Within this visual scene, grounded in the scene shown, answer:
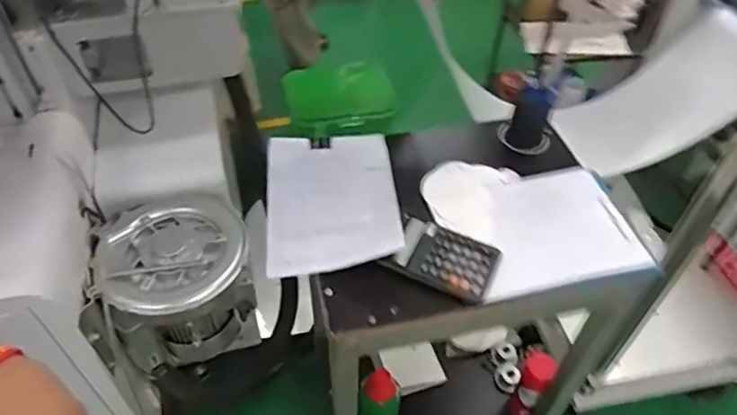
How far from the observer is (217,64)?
39.16 inches

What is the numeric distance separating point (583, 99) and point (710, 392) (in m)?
0.976

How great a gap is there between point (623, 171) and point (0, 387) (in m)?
1.832

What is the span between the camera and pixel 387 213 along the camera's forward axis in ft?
2.836

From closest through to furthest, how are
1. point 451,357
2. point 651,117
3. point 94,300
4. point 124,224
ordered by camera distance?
point 94,300 < point 124,224 < point 451,357 < point 651,117

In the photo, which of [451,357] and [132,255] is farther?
[451,357]

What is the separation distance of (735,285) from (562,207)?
0.813 m

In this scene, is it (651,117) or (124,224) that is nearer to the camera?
(124,224)

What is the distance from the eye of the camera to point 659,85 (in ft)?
5.860

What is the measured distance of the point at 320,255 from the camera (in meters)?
0.824

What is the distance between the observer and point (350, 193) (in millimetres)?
902

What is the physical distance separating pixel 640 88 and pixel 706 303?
76.1 centimetres

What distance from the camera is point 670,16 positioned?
178.8cm

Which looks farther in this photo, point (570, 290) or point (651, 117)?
point (651, 117)

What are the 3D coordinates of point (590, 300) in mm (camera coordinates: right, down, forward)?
(349, 147, 870)

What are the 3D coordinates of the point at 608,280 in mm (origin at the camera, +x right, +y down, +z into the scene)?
(363, 111, 835)

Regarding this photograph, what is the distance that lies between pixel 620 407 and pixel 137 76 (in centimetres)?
134.1

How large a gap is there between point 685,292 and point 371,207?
102.3cm

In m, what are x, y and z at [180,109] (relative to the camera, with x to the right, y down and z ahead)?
(-0.372, -0.194, 1.090)

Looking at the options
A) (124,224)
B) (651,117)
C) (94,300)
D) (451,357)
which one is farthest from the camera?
(651,117)

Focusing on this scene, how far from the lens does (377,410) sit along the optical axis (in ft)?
4.039

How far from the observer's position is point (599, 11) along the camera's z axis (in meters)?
2.066

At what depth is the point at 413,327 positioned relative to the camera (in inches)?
31.19
